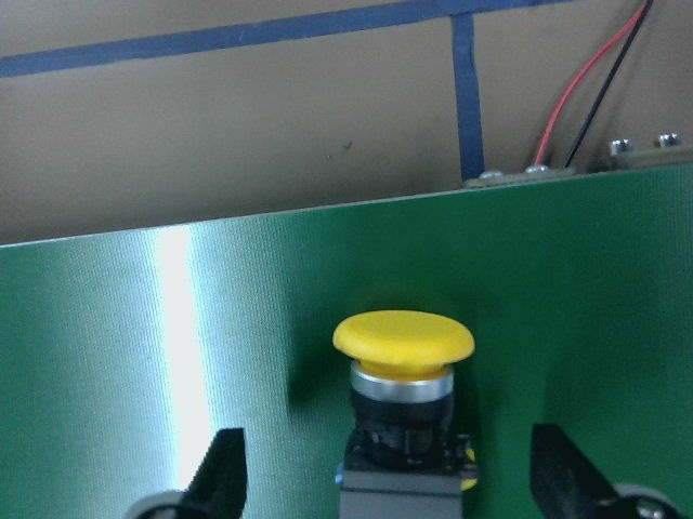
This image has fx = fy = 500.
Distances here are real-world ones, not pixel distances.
Euclidean distance the spot at pixel 422,191 to the spot at pixel 563,108: 0.07 m
measured distance the spot at pixel 51,114 to the spot at pixel 454,74: 0.19 m
closer: the spot at pixel 225,323 or the spot at pixel 563,108: the spot at pixel 225,323
the spot at pixel 422,191 vs the spot at pixel 571,280 farther: the spot at pixel 422,191
the spot at pixel 76,323 distance from lens: 0.17 m
range to the spot at pixel 51,114: 0.24 m
